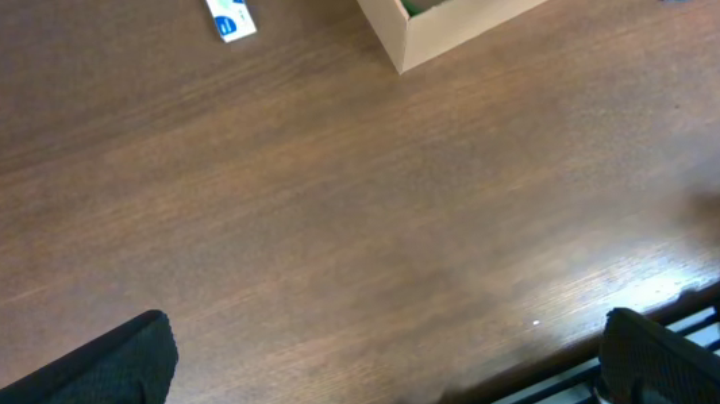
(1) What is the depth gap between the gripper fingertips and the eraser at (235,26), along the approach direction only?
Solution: 34.5 cm in the pointing direction.
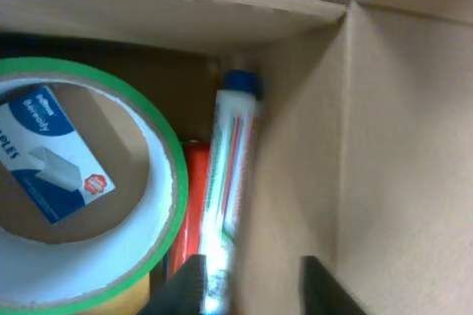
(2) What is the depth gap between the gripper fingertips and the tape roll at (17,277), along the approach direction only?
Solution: 1.3 cm in the pointing direction.
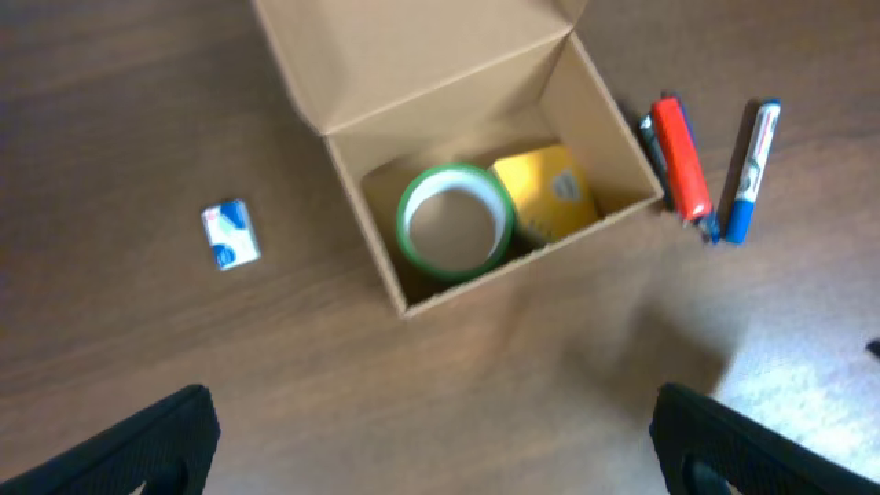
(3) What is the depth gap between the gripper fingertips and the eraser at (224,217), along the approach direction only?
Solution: 28.1 cm in the pointing direction.
